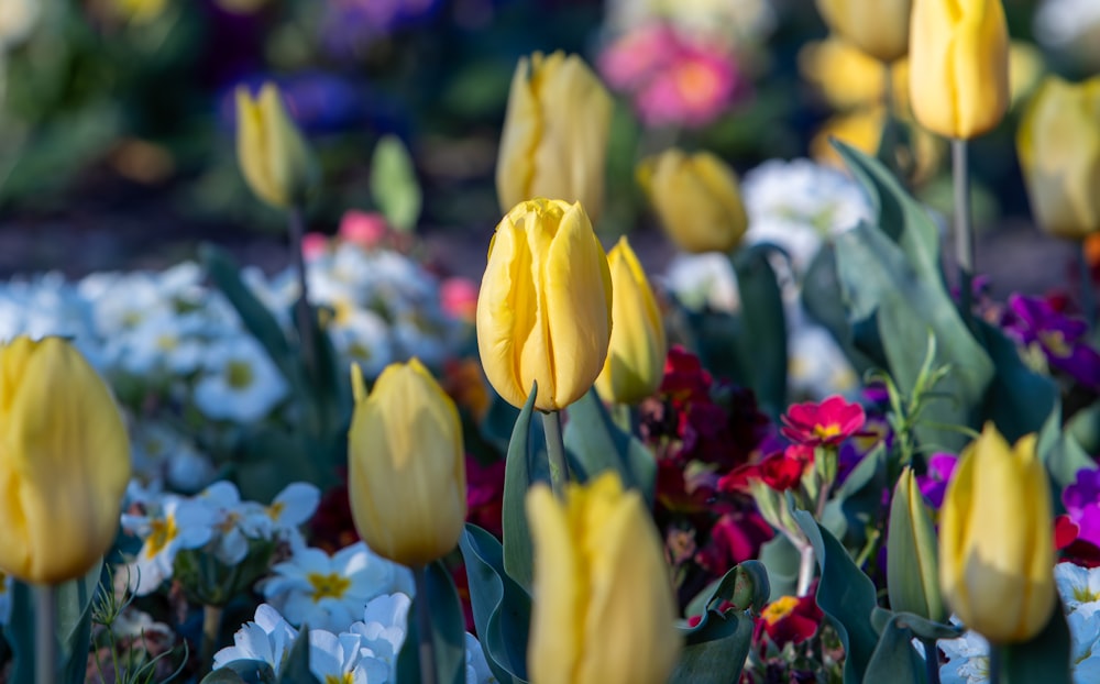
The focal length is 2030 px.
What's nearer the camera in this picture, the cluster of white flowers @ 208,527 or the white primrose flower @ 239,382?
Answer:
Pretty sure it's the cluster of white flowers.
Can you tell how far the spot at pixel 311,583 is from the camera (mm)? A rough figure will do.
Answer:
Close to 613 mm.
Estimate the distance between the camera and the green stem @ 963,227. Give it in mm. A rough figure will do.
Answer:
Estimated at 684 mm.
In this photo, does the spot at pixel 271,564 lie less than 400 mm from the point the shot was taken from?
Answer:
no
